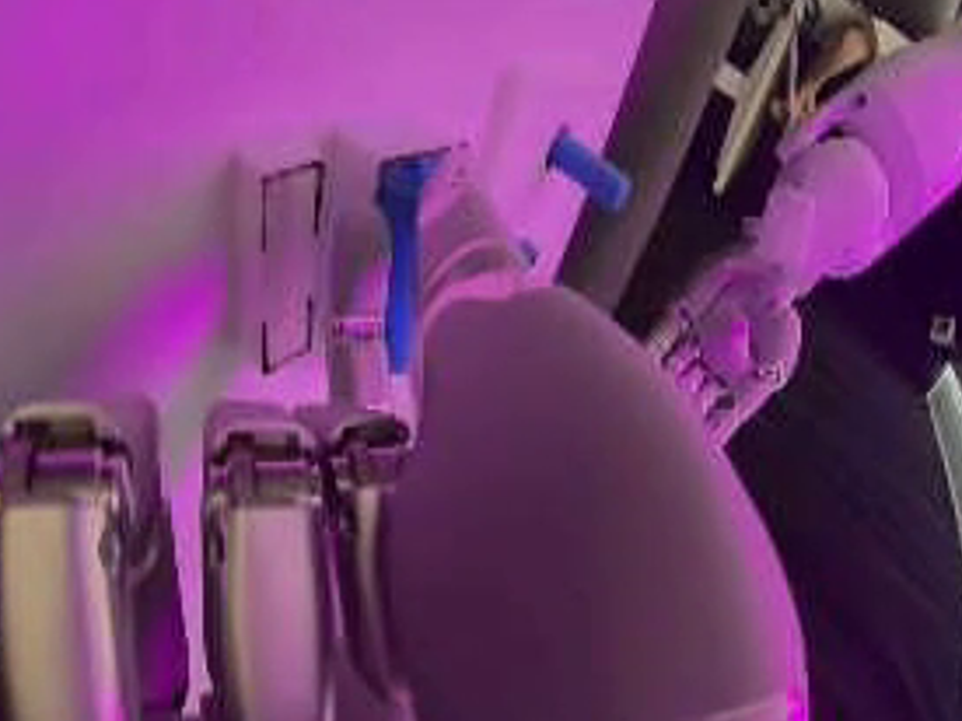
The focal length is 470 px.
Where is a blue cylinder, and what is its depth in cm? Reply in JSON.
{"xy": [606, 183], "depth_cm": 21.3}
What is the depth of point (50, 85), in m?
0.066
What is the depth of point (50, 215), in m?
0.078
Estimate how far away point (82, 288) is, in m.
0.092
